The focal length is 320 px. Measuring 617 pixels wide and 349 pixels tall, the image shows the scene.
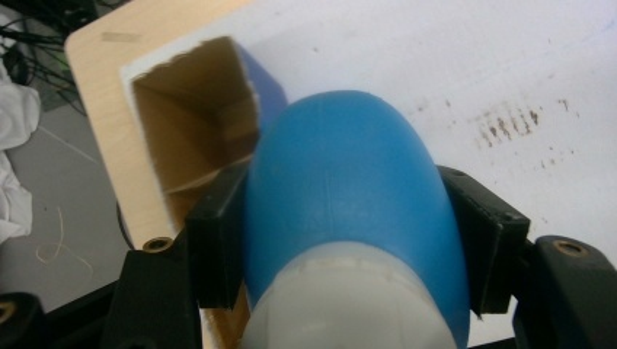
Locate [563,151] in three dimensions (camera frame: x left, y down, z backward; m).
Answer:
(-0.288, -0.026, -0.354)

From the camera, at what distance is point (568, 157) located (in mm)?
353

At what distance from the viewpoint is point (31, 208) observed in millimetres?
1295

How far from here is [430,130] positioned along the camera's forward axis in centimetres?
37.9

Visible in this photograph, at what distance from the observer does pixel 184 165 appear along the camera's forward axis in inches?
12.08

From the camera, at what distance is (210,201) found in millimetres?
79

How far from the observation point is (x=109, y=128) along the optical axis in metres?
0.48

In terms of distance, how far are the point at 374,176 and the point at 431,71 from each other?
0.35 meters

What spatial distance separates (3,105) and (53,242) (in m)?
0.56

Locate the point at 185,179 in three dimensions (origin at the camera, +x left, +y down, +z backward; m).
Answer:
(0.118, 0.005, -0.301)

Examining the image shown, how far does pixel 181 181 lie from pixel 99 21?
359 mm

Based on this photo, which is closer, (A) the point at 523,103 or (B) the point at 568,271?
(B) the point at 568,271

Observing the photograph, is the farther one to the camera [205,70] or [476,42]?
[476,42]

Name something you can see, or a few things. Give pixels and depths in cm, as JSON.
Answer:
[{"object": "blue carton", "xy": [197, 124], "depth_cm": 35.9}, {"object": "blue bottle", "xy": [349, 197], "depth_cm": 7.3}]

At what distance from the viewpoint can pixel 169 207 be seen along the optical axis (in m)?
0.26

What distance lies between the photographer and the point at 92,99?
480 mm

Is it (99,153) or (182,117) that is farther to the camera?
(99,153)

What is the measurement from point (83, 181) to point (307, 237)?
1.47 meters
